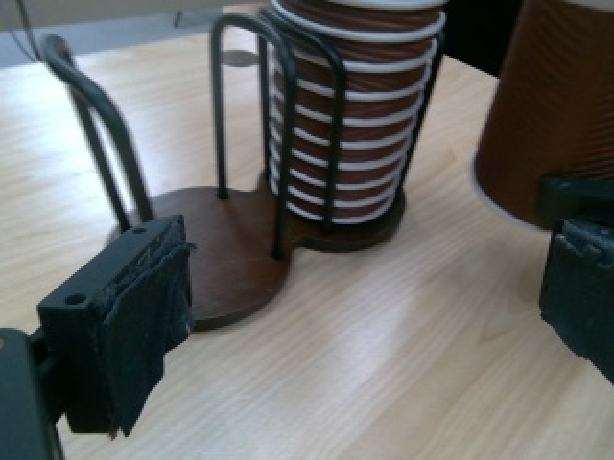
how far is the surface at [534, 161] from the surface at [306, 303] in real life Approx. 13.7 cm
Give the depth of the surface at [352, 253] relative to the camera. Approx. 26.9 cm
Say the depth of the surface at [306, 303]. Approx. 23.8 cm
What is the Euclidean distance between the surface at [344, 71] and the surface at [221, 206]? Approx. 12.6 cm
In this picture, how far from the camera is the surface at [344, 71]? Approx. 18.5 cm
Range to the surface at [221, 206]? Approx. 27.3 cm
